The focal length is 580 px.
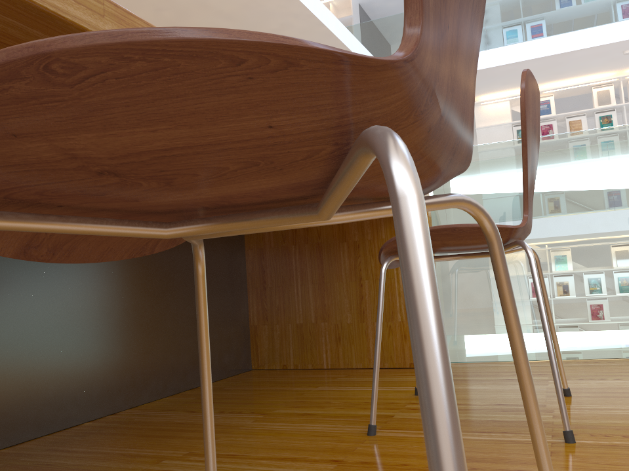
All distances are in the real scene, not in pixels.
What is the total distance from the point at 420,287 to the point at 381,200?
240 mm

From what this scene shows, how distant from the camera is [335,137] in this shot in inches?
10.7

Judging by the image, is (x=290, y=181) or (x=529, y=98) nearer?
(x=290, y=181)

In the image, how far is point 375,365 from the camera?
3.84 ft

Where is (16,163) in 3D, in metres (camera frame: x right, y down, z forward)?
(-0.15, -0.04, 0.30)

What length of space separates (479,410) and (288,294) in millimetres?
1019

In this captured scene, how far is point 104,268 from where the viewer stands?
1562mm

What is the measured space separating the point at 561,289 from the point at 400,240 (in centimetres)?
194

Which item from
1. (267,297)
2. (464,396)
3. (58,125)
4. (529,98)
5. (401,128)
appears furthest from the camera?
(267,297)

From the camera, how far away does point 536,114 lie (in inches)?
46.7

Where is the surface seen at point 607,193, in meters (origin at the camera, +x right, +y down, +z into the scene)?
(0.97, -0.14, 1.94)

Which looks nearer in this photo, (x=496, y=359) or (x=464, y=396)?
(x=464, y=396)

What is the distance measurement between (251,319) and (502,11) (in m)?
6.12

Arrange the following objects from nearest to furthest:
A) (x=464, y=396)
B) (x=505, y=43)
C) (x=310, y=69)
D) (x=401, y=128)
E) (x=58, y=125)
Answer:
1. (x=310, y=69)
2. (x=58, y=125)
3. (x=401, y=128)
4. (x=464, y=396)
5. (x=505, y=43)

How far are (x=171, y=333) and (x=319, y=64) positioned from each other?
1.67m

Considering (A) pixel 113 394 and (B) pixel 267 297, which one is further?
(B) pixel 267 297

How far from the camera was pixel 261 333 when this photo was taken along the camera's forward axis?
2.23 m

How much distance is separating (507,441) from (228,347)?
1.24 metres

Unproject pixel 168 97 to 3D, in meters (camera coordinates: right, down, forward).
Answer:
(-0.06, -0.06, 0.24)

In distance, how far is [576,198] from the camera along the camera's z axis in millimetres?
1967

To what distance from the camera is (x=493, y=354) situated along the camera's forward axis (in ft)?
6.62

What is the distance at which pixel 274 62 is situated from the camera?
0.22 m

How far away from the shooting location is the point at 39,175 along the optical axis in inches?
12.3
